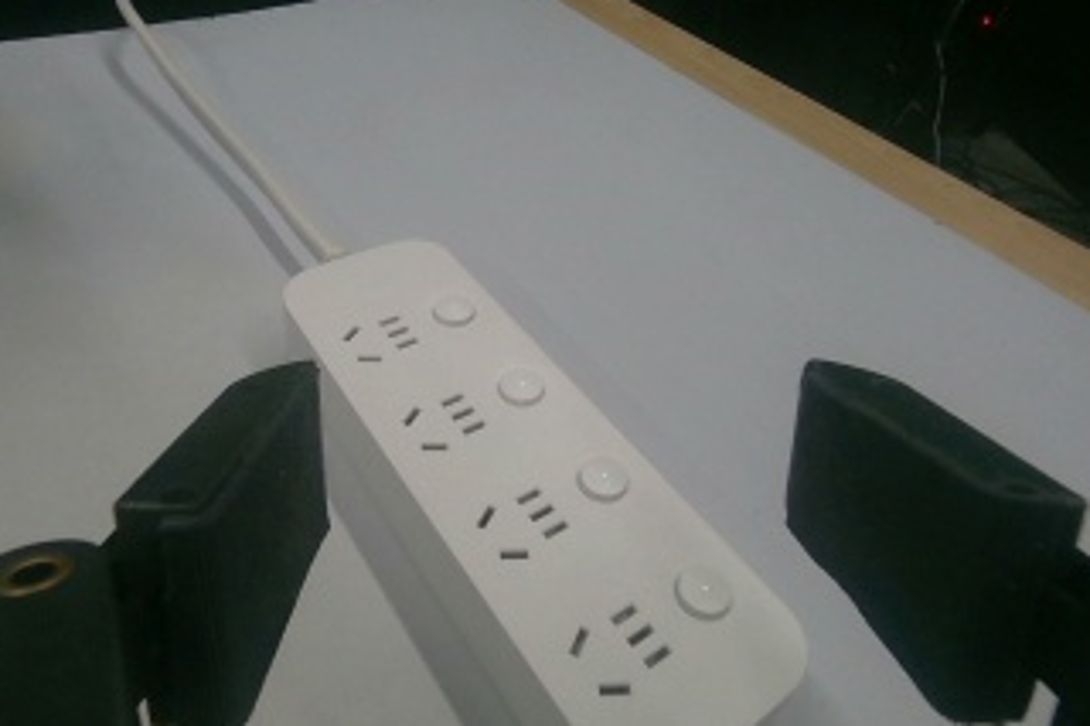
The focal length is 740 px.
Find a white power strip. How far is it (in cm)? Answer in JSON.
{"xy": [631, 642], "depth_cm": 18.3}
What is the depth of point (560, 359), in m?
0.30
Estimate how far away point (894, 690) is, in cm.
21.2
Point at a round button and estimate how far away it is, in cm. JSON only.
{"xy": [703, 587], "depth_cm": 19.3}
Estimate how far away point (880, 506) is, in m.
0.08
